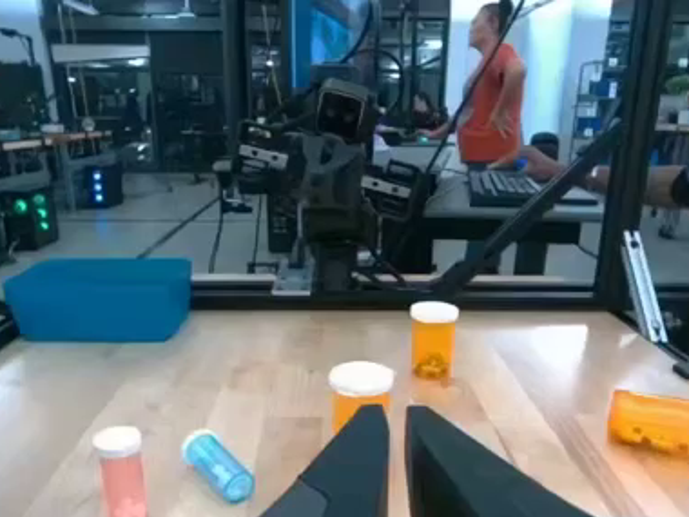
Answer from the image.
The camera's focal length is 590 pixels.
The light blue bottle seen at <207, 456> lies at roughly 0.40 m from the camera.
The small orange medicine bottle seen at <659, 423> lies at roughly 0.44 m from the camera.
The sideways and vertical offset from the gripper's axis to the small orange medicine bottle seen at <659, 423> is 0.23 m to the right and 0.16 m down.
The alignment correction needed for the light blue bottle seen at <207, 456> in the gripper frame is 0.10 m to the left and 0.16 m down.
